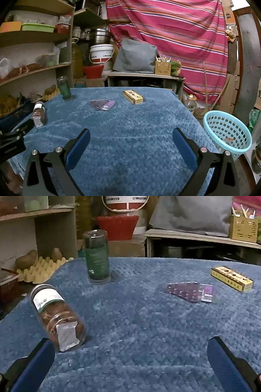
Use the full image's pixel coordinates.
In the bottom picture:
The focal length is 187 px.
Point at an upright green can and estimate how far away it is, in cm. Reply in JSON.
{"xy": [97, 256], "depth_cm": 42.8}
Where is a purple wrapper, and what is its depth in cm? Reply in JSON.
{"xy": [190, 291], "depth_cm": 39.8}
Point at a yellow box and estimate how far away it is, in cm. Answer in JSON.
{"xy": [232, 278], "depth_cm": 43.5}
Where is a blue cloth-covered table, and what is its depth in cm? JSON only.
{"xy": [145, 367], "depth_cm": 21.7}
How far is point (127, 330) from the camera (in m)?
0.29
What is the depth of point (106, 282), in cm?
46.5
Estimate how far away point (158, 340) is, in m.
0.27
